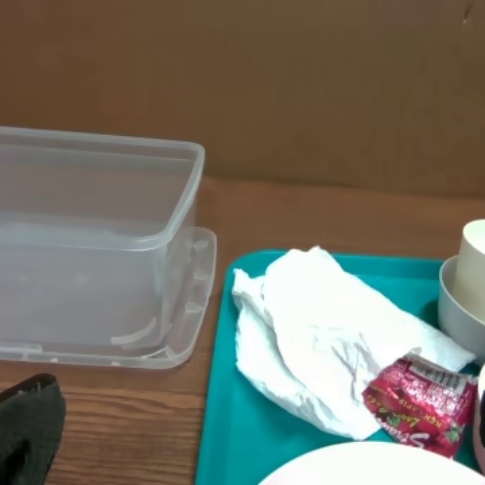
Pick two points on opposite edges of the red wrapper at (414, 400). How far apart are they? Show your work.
Actual size ~ 6.2 cm
Edges: (369, 383), (469, 422)
Apparent size = sqrt((469 - 369)**2 + (422 - 383)**2) = 107 px
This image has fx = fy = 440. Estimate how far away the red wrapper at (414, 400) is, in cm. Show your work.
Depth = focal length * actual size / apparent size = 440 * 6.2 / 107 = 25.5 cm
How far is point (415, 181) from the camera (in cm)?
61.8
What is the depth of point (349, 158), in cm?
60.1
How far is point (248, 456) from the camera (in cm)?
25.5
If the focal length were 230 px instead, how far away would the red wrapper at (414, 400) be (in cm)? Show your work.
Depth = focal length * actual size / apparent size = 230 * 6.2 / 107 = 13.3 cm
